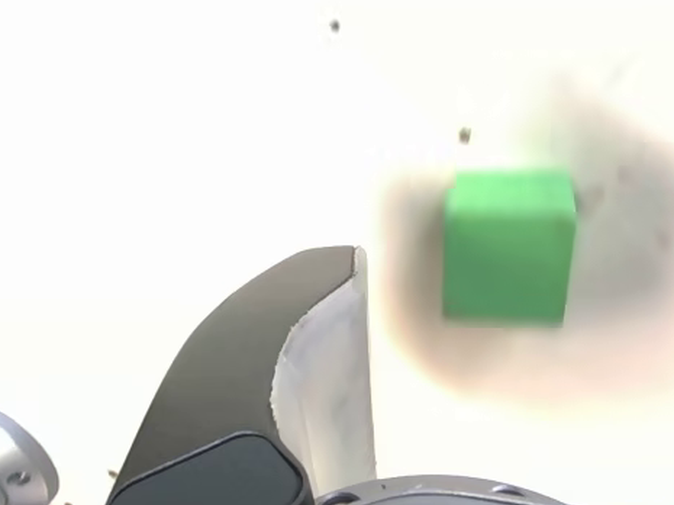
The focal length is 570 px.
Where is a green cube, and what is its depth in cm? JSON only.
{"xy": [510, 221], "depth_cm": 17.1}
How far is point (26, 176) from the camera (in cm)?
25.7
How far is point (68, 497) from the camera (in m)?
0.392
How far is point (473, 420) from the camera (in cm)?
26.6
